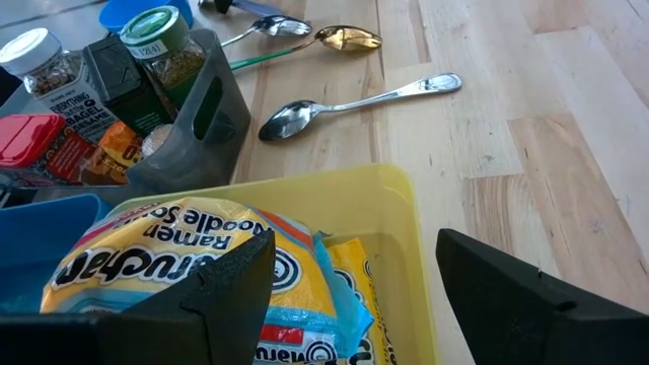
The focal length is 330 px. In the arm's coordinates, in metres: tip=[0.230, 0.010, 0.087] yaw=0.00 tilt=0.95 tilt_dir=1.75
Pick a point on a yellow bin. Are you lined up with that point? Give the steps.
Yellow bin: pixel (390, 219)
Going straight down, the gripper lands at: (387, 311)
Offset right in the image ≈ 0.008 m
Offset up in the image ≈ 0.052 m
Image right, in the arm's axes = (cos(yaw), sin(yaw)) = (cos(0.00), sin(0.00)) = (1.000, 0.000)
Image up, in the arm's axes = (-sin(yaw), cos(yaw)) = (0.000, 1.000)
Move = offset right × image right + offset up × image up = 0.008 × (1.000, 0.000) + 0.052 × (0.000, 1.000) = (0.008, 0.052) m
Target = tip + move = (0.230, 0.010) + (0.008, 0.052) = (0.238, 0.062) m
Distance to move = √(0.008² + 0.052²) = 0.053 m
Lined up (within 0.02 m)? 0.053 ≥ 0.02, so no
